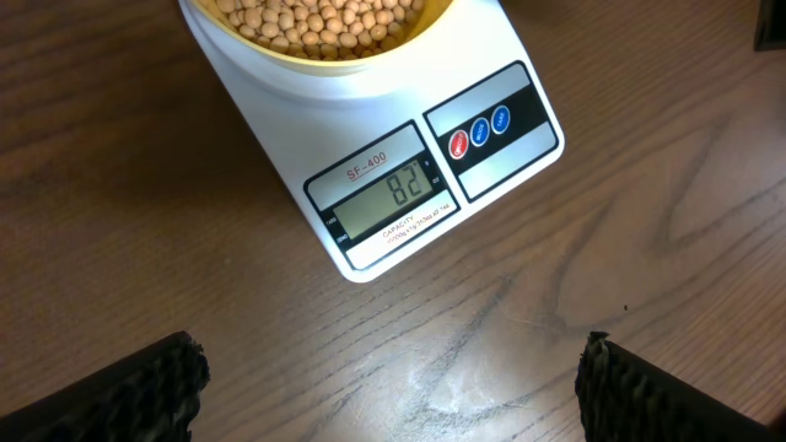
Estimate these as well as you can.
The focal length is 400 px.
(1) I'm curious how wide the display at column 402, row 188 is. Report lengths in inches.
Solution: 0.7 in
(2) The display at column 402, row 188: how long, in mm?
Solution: 51 mm
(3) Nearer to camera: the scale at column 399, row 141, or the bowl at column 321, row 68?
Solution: the bowl
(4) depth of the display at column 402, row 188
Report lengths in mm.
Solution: 212 mm
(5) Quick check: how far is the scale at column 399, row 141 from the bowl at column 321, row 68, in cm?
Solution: 6.1 cm
